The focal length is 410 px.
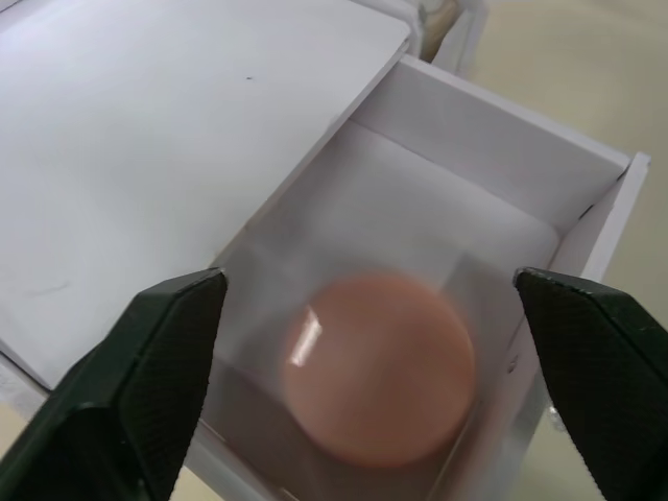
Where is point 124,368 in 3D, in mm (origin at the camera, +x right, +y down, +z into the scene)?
(-30, 17, 58)

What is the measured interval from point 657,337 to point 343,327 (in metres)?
0.07

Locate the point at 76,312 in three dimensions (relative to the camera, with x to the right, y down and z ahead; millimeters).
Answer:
(-63, 16, 99)

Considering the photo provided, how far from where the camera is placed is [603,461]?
6.6cm

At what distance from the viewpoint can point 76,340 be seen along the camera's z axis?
95 millimetres

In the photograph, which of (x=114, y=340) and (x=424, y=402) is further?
(x=424, y=402)

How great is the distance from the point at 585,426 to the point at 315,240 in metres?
0.11

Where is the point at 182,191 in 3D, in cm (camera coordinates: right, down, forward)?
(-4.3, -1.6, 11.7)

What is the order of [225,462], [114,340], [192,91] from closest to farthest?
1. [114,340]
2. [225,462]
3. [192,91]

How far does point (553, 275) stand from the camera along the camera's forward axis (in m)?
0.09

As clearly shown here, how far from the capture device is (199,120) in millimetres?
131

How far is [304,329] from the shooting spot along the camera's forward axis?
4.72 inches

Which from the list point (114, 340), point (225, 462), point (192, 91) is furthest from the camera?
point (192, 91)

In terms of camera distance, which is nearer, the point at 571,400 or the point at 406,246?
the point at 571,400

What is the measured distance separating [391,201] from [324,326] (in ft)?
0.23

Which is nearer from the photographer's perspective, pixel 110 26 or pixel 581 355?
pixel 581 355

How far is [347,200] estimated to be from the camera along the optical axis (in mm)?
167

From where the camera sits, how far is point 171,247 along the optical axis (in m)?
0.11

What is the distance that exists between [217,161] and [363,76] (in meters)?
0.06

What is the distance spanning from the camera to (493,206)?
16.7 cm

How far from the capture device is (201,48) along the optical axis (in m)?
0.15

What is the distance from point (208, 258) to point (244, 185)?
2.5 centimetres

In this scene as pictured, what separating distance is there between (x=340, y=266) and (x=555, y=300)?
0.272ft
